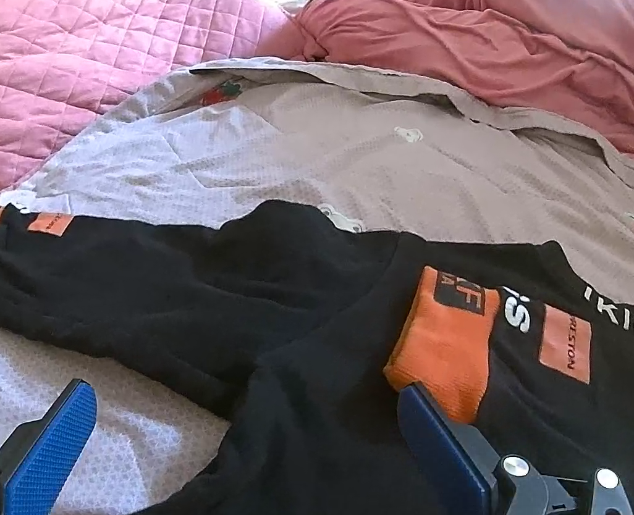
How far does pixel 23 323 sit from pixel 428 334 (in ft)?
0.783

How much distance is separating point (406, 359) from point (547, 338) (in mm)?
103

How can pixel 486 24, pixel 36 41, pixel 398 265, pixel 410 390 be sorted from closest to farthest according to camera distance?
pixel 410 390 → pixel 398 265 → pixel 36 41 → pixel 486 24

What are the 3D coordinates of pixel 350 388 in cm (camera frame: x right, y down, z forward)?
(1.7, 6.1, 17.1)

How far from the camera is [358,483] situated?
0.137m

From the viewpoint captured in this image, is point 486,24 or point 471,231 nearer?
point 471,231

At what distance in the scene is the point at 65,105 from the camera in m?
0.396

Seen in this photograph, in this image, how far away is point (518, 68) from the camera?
447 mm

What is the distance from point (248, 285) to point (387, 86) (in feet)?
1.258

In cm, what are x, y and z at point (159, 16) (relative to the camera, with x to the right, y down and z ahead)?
(-24.5, -42.1, 51.5)

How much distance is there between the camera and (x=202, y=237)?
0.856 feet

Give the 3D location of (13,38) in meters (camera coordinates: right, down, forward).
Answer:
(-0.398, -0.323, 0.334)

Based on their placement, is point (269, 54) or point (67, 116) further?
point (269, 54)

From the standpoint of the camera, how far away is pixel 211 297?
0.206m

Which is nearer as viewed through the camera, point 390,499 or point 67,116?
point 390,499

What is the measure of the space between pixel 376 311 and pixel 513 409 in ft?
0.308

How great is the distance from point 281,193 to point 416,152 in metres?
0.161

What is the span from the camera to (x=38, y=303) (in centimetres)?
19.9

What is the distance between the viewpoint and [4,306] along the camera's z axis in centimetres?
19.1

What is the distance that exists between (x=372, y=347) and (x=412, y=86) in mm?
406

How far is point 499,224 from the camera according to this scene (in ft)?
0.978

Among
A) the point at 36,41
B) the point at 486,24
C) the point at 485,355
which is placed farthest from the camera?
the point at 486,24

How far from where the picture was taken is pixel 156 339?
173mm
